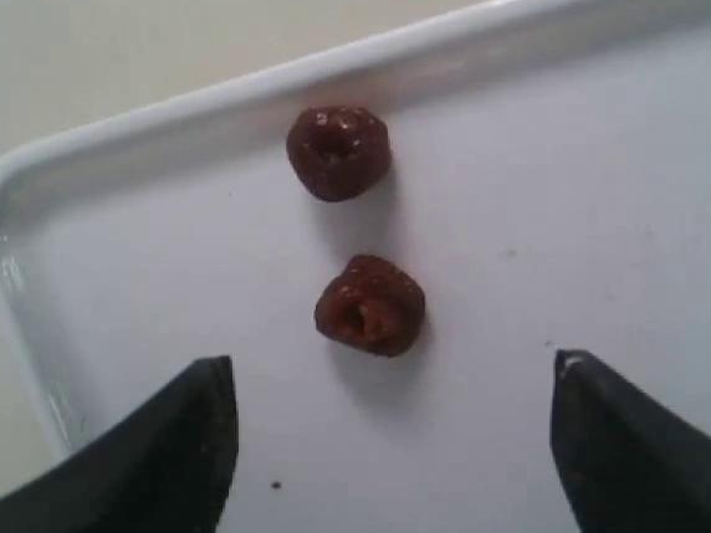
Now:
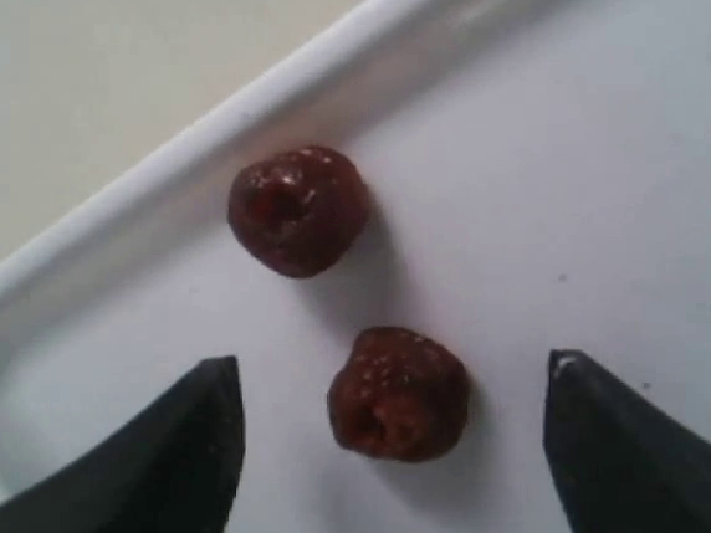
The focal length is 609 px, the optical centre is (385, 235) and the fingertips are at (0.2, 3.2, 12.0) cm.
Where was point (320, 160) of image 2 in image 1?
[367, 120]
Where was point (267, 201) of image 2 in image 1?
[324, 137]
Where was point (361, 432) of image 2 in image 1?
[343, 322]
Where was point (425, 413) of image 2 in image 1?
[395, 317]
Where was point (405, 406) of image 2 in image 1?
[383, 309]
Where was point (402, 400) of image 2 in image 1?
[382, 304]
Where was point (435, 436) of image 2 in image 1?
[397, 336]
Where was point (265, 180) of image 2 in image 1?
[327, 121]
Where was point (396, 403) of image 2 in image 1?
[378, 306]
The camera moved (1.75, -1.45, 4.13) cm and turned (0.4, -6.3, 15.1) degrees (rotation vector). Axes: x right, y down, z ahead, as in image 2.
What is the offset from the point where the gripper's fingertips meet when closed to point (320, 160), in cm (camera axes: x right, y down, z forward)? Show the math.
Match in image 1: (367, 120)
Lens distortion: small
Without the rotation = (367, 120) rotated by (-0.4, 6.3, -15.1) degrees = (404, 124)
Disparity in x = 404 − 320 = 84 px
Pixels from centre = 404 − 385 = 19 px
Depth = (focal length × move right − pixels from centre × move ahead) / disparity = (609 × 1.75 − 19 × 4.13) / 84 = (1065.75 − 78.47) / 84 = 987.28 / 84 = 11.8 cm
Right of the camera = (x − centre x) × depth / focal length = (320 − 385) × 11.8 / 609 = -1.3 cm
Down from the camera = (y − centre y) × depth / focal length = (160 − 235) × 11.8 / 609 = -1.5 cm
Offset = (right, down, depth) − fingertips = (-1.3, -1.5, 11.8) − (0.2, 3.2, 12.0) = (-1.5, -4.7, -0.2) cm
Between the fingers? no
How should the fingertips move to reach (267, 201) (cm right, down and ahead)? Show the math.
Match in image 1: (324, 137)
Lens distortion: small
Without the rotation = (324, 137) rotated by (-0.4, 6.3, -15.1) degrees = (368, 152)
Disparity in x = 368 − 267 = 101 px
Pixels from centre = 368 − 385 = -17 px
Depth = (focal length × move right − pixels from centre × move ahead) / disparity = (609 × 1.75 − (-17) × 4.13) / 101 = (1065.75 − (-70.21)) / 101 = 1135.96 / 101 = 11.2 cm
Right of the camera = (x − centre x) × depth / focal length = (267 − 385) × 11.2 / 609 = -2.2 cm
Down from the camera = (y − centre y) × depth / focal length = (201 − 235) × 11.2 / 609 = -0.6 cm
Offset = (right, down, depth) − fingertips = (-2.2, -0.6, 11.2) − (0.2, 3.2, 12.0) = (-2.4, -3.8, -0.8) cm
Between the fingers? no
